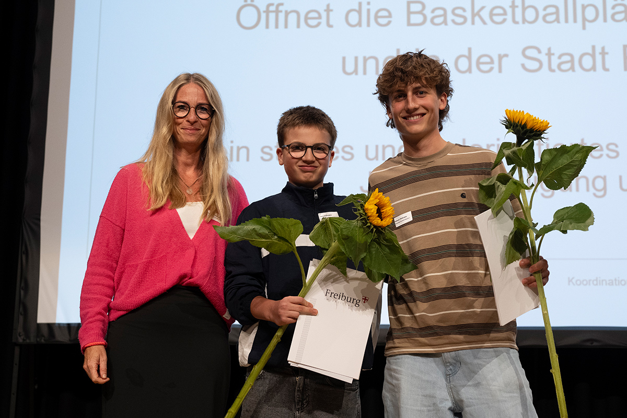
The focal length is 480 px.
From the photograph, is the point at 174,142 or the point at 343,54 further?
the point at 343,54

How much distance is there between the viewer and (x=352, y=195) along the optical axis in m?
1.25

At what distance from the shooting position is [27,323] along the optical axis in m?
2.61

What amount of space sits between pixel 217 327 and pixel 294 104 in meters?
1.51

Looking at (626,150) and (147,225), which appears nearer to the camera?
(147,225)

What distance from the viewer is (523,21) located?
8.75 feet

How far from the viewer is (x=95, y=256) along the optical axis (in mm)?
1601

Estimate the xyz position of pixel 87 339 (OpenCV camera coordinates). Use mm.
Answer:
(-706, 407, 1504)

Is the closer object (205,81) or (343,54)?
(205,81)

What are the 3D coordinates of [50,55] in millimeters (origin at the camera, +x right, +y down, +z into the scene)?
(-1544, -903, 2824)

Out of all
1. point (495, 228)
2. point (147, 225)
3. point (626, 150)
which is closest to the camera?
point (495, 228)

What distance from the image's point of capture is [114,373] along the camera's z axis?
1.51 m

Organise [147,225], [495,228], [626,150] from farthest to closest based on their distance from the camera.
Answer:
[626,150]
[147,225]
[495,228]

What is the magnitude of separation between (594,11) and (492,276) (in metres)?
2.11

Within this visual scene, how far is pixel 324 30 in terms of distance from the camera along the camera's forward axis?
2.79m

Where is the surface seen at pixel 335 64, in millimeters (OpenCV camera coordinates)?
(127, -826, 2742)

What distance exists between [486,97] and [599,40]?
686 millimetres

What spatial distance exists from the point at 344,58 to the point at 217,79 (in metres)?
0.74

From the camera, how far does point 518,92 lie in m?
2.61

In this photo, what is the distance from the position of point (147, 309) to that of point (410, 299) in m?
0.84

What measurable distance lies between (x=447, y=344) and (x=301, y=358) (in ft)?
1.42

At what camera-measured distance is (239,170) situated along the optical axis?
8.82 feet

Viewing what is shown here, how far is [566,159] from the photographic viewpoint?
121 cm
